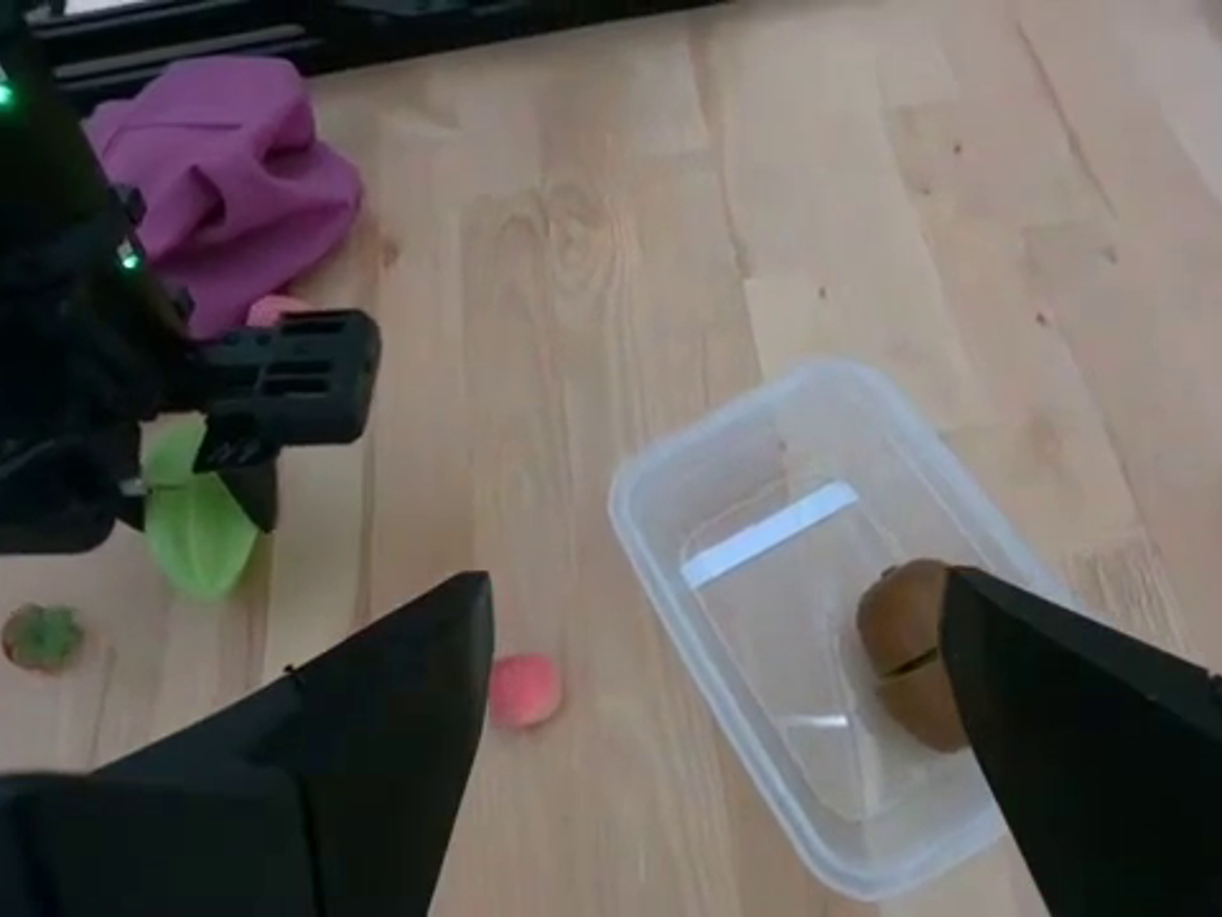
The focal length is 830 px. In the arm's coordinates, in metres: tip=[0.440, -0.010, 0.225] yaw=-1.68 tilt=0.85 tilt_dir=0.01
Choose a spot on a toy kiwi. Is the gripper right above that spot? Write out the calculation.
Toy kiwi: pixel (899, 607)
Spot straight below the gripper: (741, 793)
Error right in the picture ≈ 0.059 m
Error up in the picture ≈ 0.057 m
Picture right, in the arm's axes = (cos(yaw), sin(yaw)) = (cos(-1.68), sin(-1.68)) = (-0.109, -0.994)
Picture up, in the arm's axes = (-sin(yaw), cos(yaw)) = (0.994, -0.109)
Move = error right × picture right + error up × picture up = 0.059 × (-0.109, -0.994) + 0.057 × (0.994, -0.109) = (0.050, -0.065) m
Target = tip + move = (0.440, -0.010) + (0.050, -0.065) = (0.490, -0.075) m
Distance to move = √(0.050² + (-0.065)²) = 0.082 m
Lined up (within 0.02 m)? 0.082 ≥ 0.02, so no
